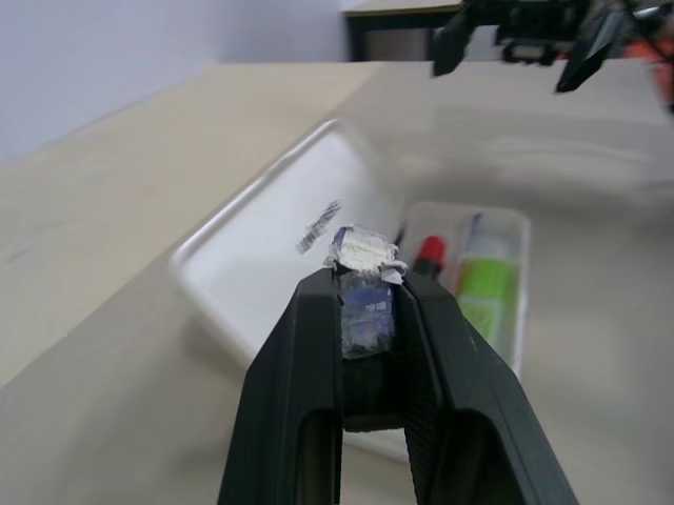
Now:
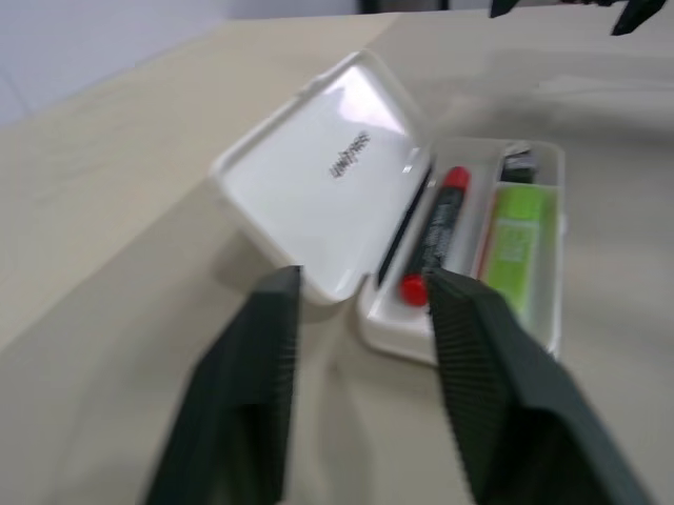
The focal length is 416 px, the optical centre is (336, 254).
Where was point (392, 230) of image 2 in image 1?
hidden
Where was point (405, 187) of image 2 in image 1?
hidden
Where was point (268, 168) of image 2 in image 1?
[232, 250]
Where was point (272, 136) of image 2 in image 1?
[238, 215]
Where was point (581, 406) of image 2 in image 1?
on the gripper
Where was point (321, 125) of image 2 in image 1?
[290, 199]
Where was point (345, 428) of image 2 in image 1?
out of view
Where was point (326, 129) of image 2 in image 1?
[295, 203]
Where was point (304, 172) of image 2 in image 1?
[270, 249]
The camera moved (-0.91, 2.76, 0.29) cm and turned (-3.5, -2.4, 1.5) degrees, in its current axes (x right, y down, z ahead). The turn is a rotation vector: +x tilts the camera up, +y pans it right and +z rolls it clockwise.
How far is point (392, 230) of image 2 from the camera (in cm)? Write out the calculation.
In image 1: hidden, so can't triangulate
Depth by eye: about 24.0 cm
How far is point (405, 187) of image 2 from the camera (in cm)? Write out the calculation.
In image 1: hidden, so can't triangulate
Depth by eye: about 26.9 cm
